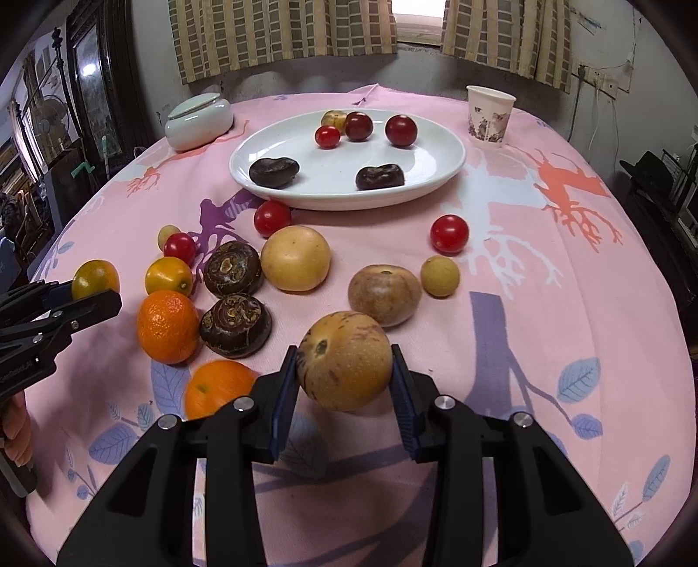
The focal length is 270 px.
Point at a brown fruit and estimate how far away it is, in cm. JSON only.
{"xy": [381, 292], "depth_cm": 13.7}
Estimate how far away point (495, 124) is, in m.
0.274
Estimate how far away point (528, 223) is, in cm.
19.8
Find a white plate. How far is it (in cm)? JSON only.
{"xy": [323, 186], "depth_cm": 24.5}
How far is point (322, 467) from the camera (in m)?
0.110
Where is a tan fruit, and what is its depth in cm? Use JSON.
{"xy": [345, 355], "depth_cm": 9.5}
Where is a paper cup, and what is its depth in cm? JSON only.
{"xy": [490, 107], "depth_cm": 25.7}
